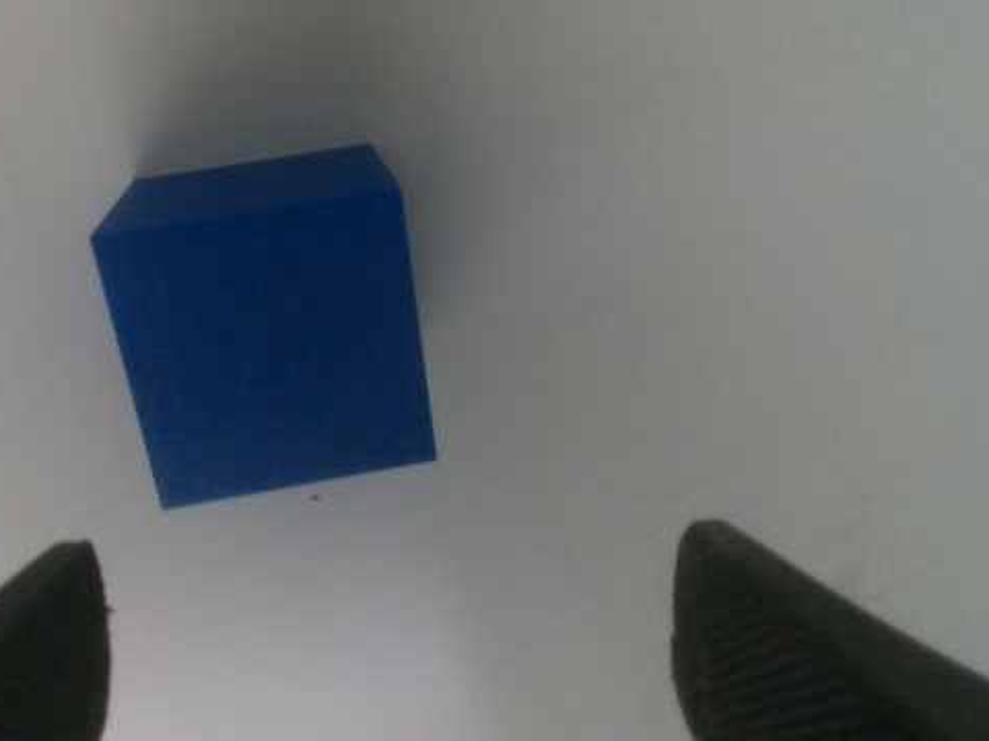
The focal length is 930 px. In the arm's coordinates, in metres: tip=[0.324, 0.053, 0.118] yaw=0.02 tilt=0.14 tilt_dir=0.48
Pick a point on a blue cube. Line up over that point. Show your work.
Blue cube: at (250, 250)
Spot straight below the gripper: (360, 486)
Gap right in the picture ≈ -0.015 m
Gap up in the picture ≈ 0.041 m
Picture right, in the arm's axes = (cos(yaw), sin(yaw)) = (cos(0.02), sin(0.02)) = (1.000, 0.020)
Picture up, in the arm's axes = (-sin(yaw), cos(yaw)) = (-0.020, 1.000)
Move = gap right × picture right + gap up × picture up = -0.015 × (1.000, 0.020) + 0.041 × (-0.020, 1.000) = (-0.016, 0.041) m
New position = tip + move = (0.324, 0.053) + (-0.016, 0.041) = (0.308, 0.094) m
Distance to move = √((-0.016)² + 0.041²) = 0.044 m
Already lined up (within 0.02 m)? 0.044 ≥ 0.02, so no
